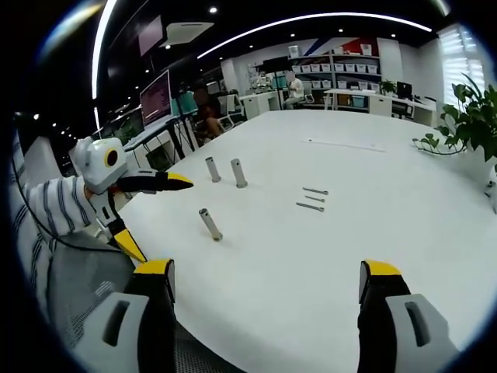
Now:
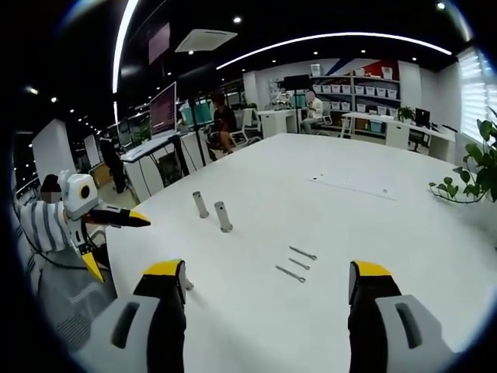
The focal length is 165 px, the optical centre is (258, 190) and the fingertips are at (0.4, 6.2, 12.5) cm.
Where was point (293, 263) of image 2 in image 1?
[309, 199]
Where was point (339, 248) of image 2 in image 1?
[343, 186]
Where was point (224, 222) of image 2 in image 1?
[239, 178]
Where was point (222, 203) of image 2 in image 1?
[238, 160]
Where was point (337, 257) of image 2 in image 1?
[344, 194]
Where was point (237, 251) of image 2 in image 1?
[256, 199]
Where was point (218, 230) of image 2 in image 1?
[234, 187]
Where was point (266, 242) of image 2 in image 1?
[281, 187]
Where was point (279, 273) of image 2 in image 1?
[299, 207]
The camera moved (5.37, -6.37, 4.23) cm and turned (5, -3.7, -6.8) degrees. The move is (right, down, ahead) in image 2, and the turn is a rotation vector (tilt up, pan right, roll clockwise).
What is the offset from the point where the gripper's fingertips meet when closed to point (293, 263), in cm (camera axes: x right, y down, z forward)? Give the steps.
Match in image 1: (309, 199)
Lens distortion: too large to triangulate
Estimated depth ≈ 24.6 cm
Right of the camera ≈ 5.6 cm
Down from the camera ≈ 11.8 cm
From the fingertips = (right, down, depth) - fingertips = (5.6, 11.8, 24.6) - (0.4, 6.2, 12.5) = (5.2, 5.6, 12.1) cm
Between the fingers? no
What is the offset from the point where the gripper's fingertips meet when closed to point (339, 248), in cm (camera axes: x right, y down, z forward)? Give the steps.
Match in image 1: (343, 186)
Lens distortion: too large to triangulate
Estimated depth ≈ 25.2 cm
Right of the camera ≈ 14.2 cm
Down from the camera ≈ 10.1 cm
From the fingertips = (right, down, depth) - fingertips = (14.2, 10.1, 25.2) - (0.4, 6.2, 12.5) = (13.8, 3.9, 12.7) cm
Between the fingers? no
